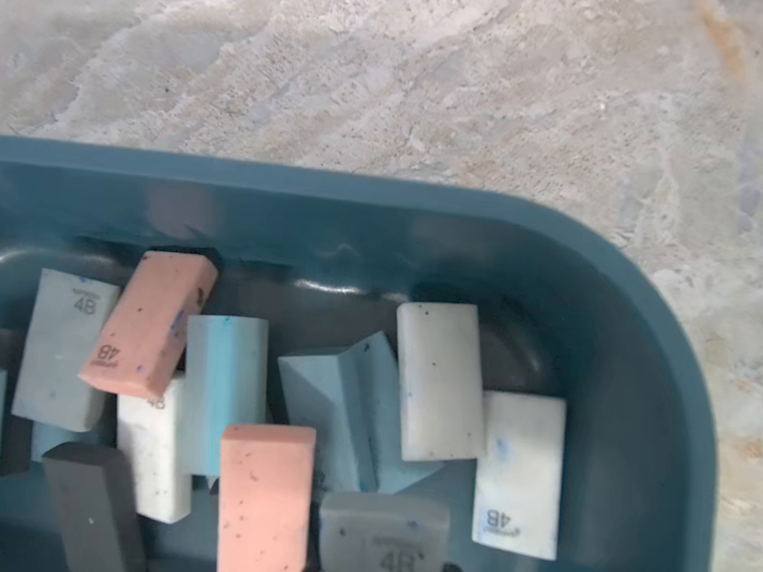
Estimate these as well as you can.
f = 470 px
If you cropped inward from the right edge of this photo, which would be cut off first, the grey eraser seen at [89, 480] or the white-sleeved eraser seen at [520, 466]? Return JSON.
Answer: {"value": "the white-sleeved eraser"}
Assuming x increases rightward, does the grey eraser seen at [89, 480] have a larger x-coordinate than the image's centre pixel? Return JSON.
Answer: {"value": "no"}
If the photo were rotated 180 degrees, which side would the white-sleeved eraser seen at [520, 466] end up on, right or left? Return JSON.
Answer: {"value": "left"}
